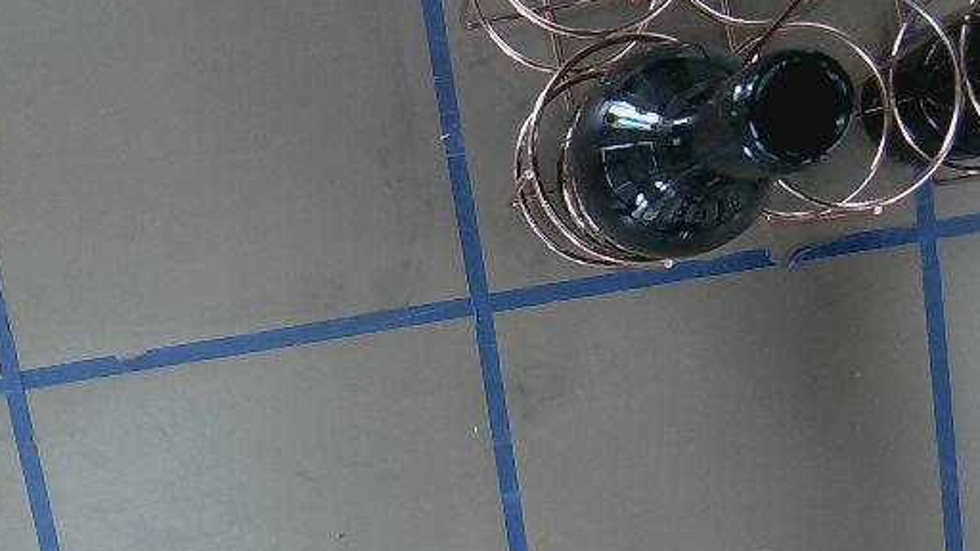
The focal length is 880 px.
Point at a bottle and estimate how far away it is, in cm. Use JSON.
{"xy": [684, 136], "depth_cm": 26.6}
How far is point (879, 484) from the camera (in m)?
0.48
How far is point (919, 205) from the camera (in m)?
0.46
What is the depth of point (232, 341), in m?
0.46
